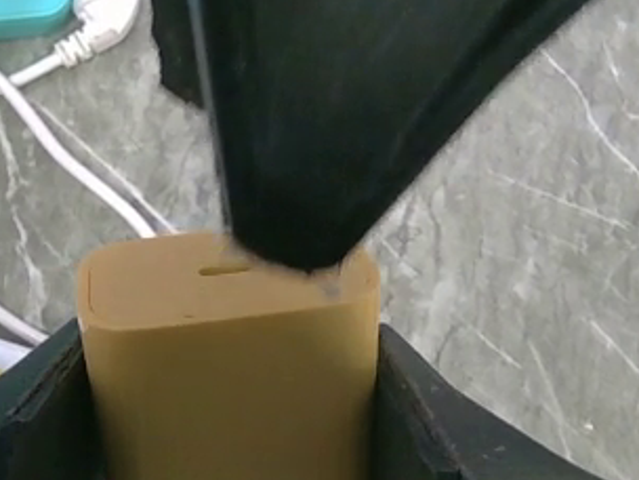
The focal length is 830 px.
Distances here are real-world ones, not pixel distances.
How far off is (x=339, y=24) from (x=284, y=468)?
0.069m

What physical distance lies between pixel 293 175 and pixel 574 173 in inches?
16.18

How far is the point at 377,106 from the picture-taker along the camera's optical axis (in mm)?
76

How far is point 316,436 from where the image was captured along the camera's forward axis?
117 mm

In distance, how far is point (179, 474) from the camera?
11.5 centimetres

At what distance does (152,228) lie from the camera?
0.381 metres

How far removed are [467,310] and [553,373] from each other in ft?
0.186

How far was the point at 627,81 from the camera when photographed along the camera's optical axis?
489mm

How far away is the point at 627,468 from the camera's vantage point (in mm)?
432

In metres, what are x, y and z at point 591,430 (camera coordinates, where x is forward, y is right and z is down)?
(0.430, 0.140, 0.098)

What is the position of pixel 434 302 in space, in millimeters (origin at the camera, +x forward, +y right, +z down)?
(418, 57, 31)

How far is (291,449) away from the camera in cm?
11.7

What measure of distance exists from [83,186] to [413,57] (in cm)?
32.4

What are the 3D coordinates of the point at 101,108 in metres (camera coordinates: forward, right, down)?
(0.386, -0.104, -0.062)

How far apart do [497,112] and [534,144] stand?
2.7cm

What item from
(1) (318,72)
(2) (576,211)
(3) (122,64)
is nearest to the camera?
(1) (318,72)

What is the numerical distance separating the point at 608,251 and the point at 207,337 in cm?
39.1

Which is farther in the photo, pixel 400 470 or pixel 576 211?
pixel 576 211

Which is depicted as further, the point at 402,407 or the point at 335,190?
the point at 402,407

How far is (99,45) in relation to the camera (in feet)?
1.245

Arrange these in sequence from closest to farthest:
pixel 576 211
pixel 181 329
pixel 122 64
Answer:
pixel 181 329, pixel 122 64, pixel 576 211

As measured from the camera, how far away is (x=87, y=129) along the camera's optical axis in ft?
1.252
